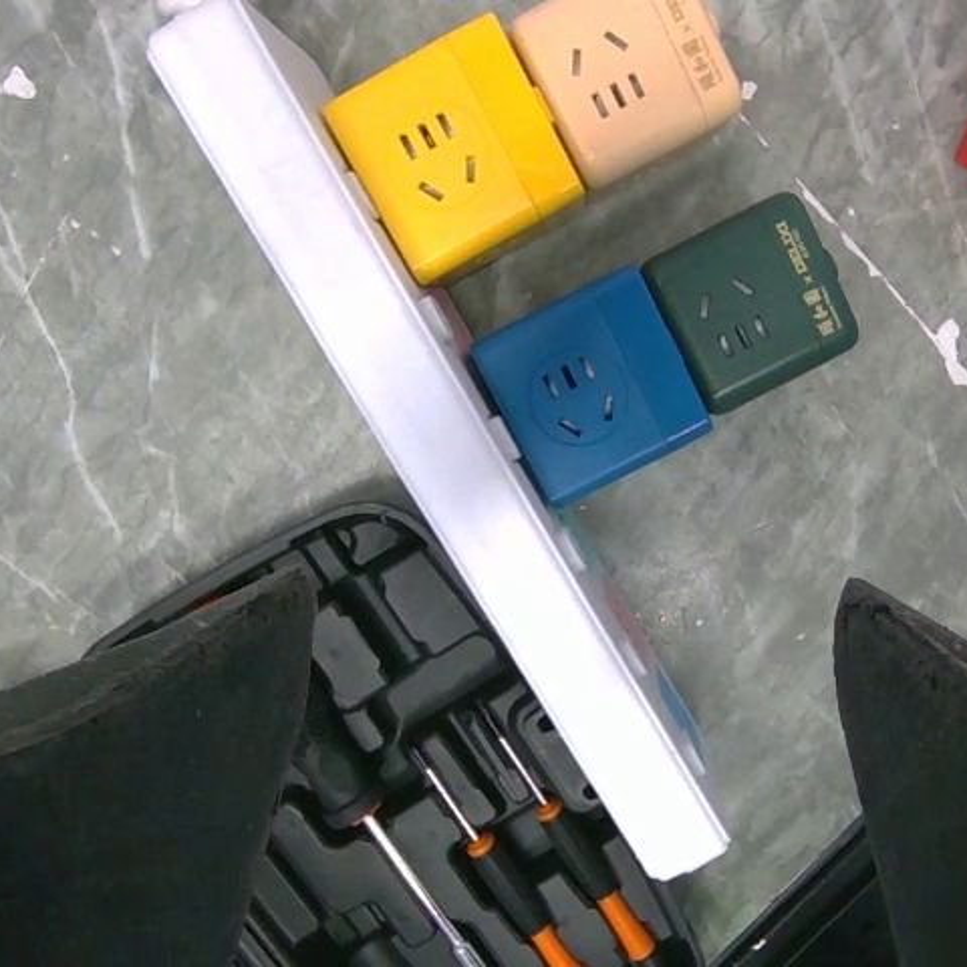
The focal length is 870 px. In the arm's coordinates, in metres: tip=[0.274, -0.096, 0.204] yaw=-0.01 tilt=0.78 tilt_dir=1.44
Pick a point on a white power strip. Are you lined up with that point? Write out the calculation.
White power strip: at (246, 85)
Spot straight below the gripper: (544, 500)
Gap right in the picture ≈ -0.082 m
Gap up in the picture ≈ 0.117 m
Picture right, in the arm's axes = (cos(yaw), sin(yaw)) = (cos(-0.01), sin(-0.01)) = (1.000, -0.010)
Picture up, in the arm's axes = (-sin(yaw), cos(yaw)) = (0.010, 1.000)
Move = gap right × picture right + gap up × picture up = -0.082 × (1.000, -0.010) + 0.117 × (0.010, 1.000) = (-0.081, 0.118) m
New position = tip + move = (0.274, -0.096) + (-0.081, 0.118) = (0.193, 0.022) m
Distance to move = √((-0.081)² + 0.118²) = 0.143 m
Lined up (within 0.02 m)? 0.143 ≥ 0.02, so no
